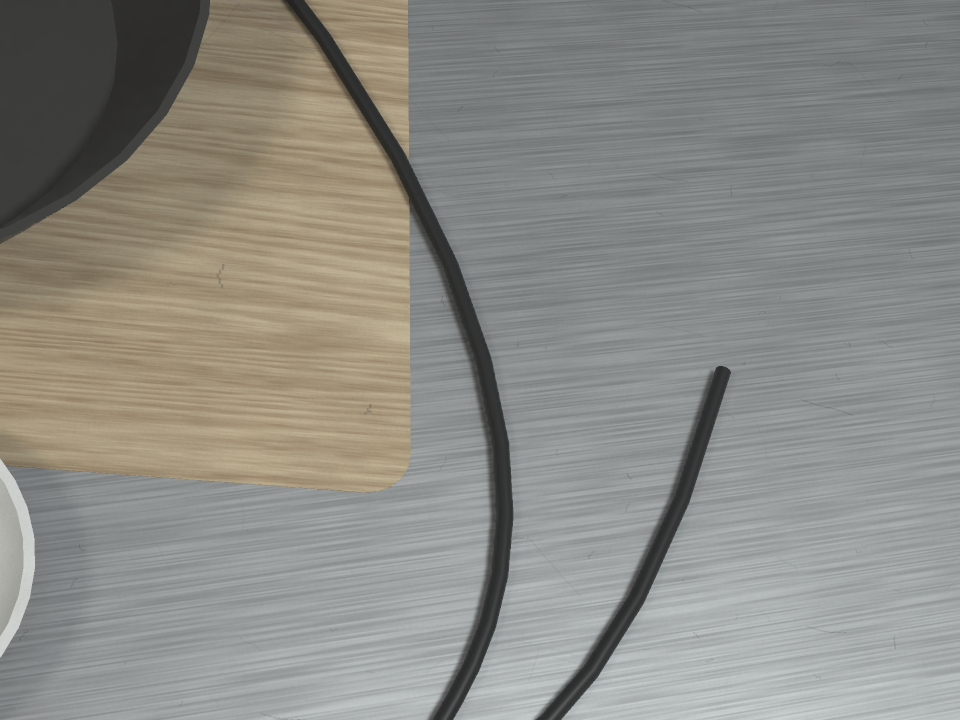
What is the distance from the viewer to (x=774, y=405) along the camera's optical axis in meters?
0.650

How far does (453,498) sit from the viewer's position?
0.609m

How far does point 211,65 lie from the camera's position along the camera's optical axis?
0.673 m

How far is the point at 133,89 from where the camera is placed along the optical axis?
2.095 ft

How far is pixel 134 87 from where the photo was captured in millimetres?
639

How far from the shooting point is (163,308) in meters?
0.621

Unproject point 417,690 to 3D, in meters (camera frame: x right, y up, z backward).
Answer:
(-0.018, -0.093, -0.575)

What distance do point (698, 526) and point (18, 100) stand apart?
0.253 metres

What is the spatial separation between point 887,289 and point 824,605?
4.87 inches

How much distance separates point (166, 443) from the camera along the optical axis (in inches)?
23.54

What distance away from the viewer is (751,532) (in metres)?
0.624

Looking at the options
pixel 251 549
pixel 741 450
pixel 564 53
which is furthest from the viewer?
pixel 564 53

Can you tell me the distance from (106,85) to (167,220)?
53 mm

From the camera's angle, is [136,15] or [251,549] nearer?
[251,549]

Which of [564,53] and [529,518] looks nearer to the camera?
[529,518]

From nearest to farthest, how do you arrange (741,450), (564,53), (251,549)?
(251,549) → (741,450) → (564,53)

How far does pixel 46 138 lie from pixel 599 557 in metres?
0.217

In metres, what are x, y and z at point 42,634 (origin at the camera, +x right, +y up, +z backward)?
(-0.121, -0.076, -0.560)

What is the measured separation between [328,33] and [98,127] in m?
0.088

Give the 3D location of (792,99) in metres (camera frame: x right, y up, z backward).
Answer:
(0.111, 0.092, -0.719)

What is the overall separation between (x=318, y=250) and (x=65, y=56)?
0.105 m

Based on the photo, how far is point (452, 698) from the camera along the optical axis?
0.570 metres
